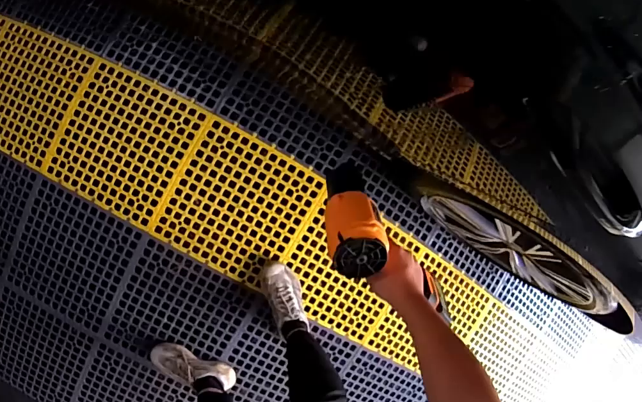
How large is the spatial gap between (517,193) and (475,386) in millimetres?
376

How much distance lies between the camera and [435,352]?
463 mm

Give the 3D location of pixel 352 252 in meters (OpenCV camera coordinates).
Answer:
(0.046, 0.072, 0.561)

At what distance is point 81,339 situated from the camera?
1.070 metres

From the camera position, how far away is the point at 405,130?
760mm

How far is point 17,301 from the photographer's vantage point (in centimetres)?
100.4

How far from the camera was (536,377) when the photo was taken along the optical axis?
166.2 cm

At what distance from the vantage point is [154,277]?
3.665 ft

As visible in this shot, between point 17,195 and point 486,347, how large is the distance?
1.894 m

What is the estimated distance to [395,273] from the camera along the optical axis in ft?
1.974

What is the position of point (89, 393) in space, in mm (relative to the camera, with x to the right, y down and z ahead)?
(-814, 669, 1092)

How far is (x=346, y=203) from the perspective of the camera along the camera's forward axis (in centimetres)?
61.5

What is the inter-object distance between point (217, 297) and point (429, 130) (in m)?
0.814

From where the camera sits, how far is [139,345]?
1.126 meters

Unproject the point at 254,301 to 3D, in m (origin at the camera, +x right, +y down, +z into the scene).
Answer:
(-0.207, 0.316, 1.197)
